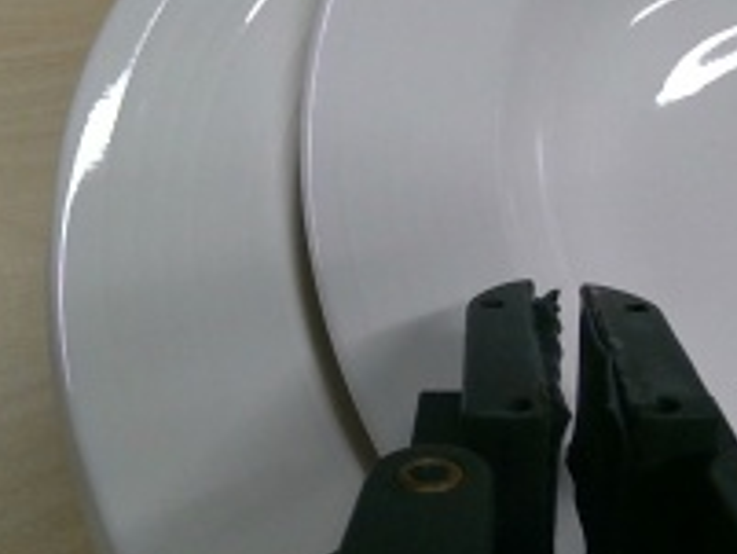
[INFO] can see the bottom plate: true
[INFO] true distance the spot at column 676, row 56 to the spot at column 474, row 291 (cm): 8.4
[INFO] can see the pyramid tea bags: false
